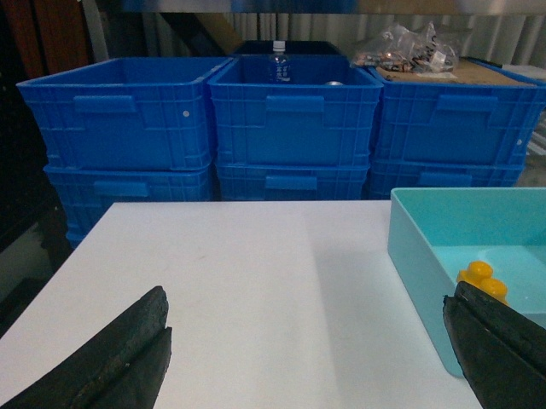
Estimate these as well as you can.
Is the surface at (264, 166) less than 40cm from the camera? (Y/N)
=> N
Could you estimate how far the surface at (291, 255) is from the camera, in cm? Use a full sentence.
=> The distance from the camera to the surface at (291, 255) is 52cm.
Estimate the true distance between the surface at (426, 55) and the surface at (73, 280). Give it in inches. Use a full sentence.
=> A straight line from the surface at (426, 55) to the surface at (73, 280) would be 33in long.
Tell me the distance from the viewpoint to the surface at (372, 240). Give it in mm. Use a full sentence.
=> The surface at (372, 240) sits 547mm from the camera.
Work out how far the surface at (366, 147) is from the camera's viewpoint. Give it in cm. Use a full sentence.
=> The surface at (366, 147) is at a depth of 66cm.
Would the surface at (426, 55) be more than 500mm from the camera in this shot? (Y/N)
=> Y
